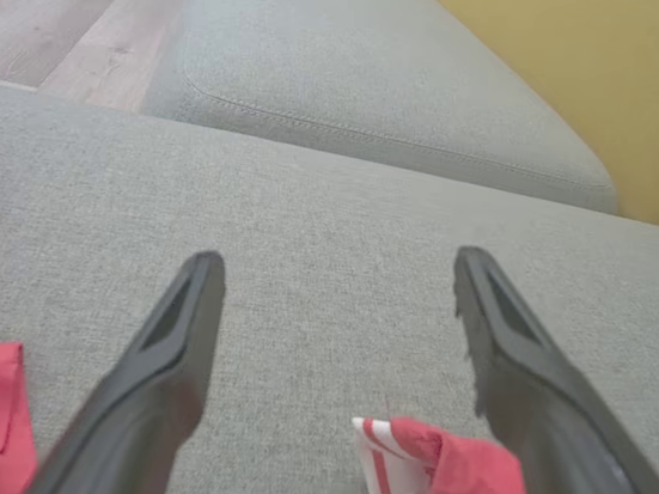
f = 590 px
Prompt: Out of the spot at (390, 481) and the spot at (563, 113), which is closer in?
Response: the spot at (390, 481)

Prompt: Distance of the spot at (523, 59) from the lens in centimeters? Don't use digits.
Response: one hundred five centimetres

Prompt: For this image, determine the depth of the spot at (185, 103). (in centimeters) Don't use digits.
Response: fifty-eight centimetres

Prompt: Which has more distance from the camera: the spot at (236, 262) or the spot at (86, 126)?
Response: the spot at (86, 126)

